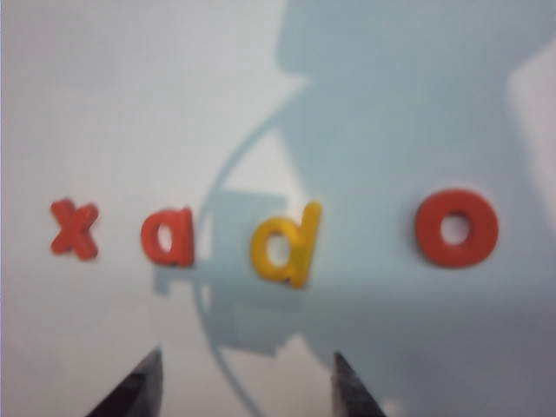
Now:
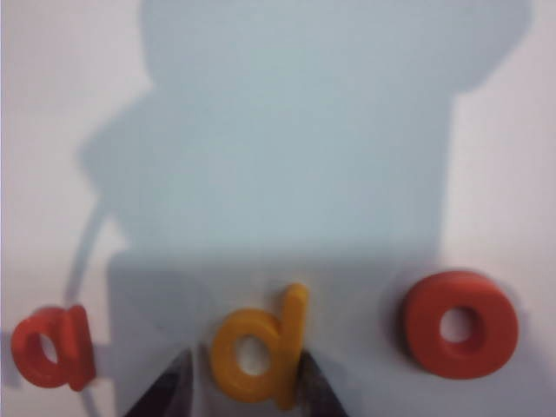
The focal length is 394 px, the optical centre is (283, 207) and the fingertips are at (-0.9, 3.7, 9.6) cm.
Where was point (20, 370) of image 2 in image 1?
[146, 249]
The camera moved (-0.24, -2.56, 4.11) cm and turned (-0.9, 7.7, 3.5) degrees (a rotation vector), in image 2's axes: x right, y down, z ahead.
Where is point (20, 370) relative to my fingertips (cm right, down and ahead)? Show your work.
In image 1: (146, 249)
Lens distortion: small
Corrected for the turn = (146, 249) rotated by (0.9, -7.7, -3.5) degrees = (87, 255)
Parallax in y = 255 - 370 = -115 px
Pixels from centre = 255 - 207 = 48 px
Depth = (focal length * move down - pixels from centre * move ahead) / parallax = (394 * (-2.56) - 48 * 4.11) / (-115) = (-1008.64 - 197.28) / (-115) = -1205.92 / (-115) = 10.5 cm
Right of the camera = (x - centre x) * depth / focal length = (20 - 283) * 10.5 / 394 = -7.0 cm
Down from the camera = (y - centre y) * depth / focal length = (370 - 207) * 10.5 / 394 = 4.3 cm
From the fingertips = (right, down, depth) - fingertips = (-7.0, 4.3, 10.5) - (-0.9, 3.7, 9.6) = (-6.1, 0.6, 0.9) cm
Between the fingers? no
